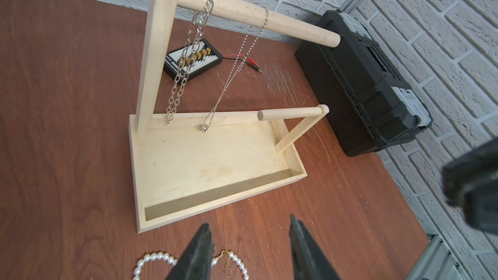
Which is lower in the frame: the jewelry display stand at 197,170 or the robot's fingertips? the robot's fingertips
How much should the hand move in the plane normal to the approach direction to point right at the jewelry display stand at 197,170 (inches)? 3.7 to the left, then 5.6 down
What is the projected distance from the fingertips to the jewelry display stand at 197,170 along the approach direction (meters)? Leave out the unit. 0.200
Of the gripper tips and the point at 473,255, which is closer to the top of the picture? the gripper tips
